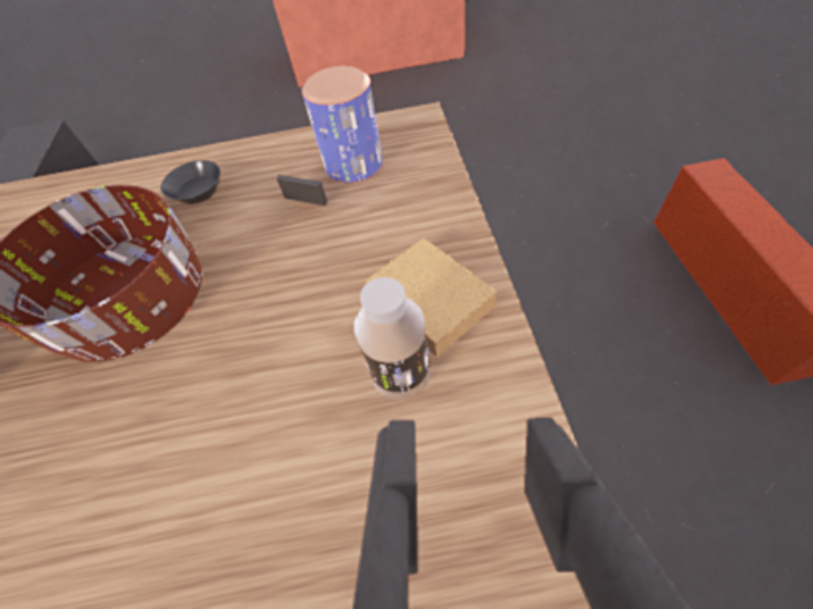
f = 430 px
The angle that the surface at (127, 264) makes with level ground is 0°.
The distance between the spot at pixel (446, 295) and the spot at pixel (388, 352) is 114 mm.
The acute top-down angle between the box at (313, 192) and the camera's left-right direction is 20°.
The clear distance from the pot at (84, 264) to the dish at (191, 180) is 44 mm.
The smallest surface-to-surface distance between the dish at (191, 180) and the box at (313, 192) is 84 mm.
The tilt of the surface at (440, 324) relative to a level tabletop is 1°.
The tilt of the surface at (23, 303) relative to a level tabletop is 84°.
